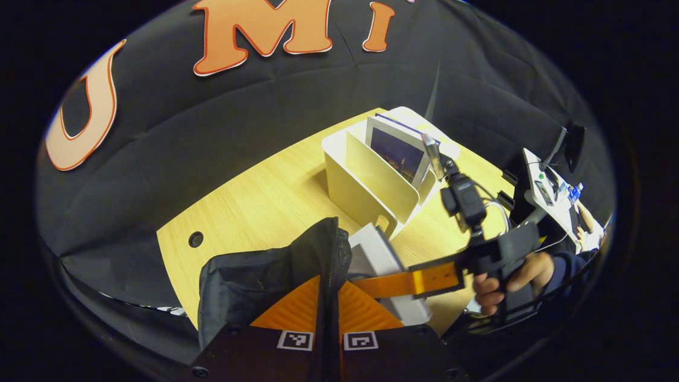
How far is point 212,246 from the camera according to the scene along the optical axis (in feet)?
1.389

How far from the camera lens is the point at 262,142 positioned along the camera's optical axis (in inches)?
22.81

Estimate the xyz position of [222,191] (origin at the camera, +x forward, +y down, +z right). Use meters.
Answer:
(0.552, -0.005, -0.384)

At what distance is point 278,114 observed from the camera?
1.753ft

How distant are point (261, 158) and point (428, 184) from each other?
54.0 cm

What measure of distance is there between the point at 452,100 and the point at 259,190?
4.338 ft

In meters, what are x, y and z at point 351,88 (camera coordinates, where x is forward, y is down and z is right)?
(0.656, -0.454, 0.056)

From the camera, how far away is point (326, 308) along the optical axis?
0.094 m

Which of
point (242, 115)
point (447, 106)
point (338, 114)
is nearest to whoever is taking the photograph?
point (242, 115)

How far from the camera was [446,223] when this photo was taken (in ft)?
1.612

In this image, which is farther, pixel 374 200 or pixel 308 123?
pixel 308 123

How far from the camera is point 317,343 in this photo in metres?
0.057

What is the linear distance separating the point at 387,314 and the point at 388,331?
2.2 cm

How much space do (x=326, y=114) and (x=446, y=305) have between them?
31.26 inches

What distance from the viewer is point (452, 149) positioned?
503 millimetres

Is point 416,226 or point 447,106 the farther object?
point 447,106

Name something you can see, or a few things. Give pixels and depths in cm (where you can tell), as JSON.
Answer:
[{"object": "white bookshelf", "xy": [366, 182]}, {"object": "wooden table", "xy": [275, 187], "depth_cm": 56.4}, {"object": "white book", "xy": [380, 257]}, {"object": "black schoolbag", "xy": [262, 278]}]

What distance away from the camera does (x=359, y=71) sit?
0.596m
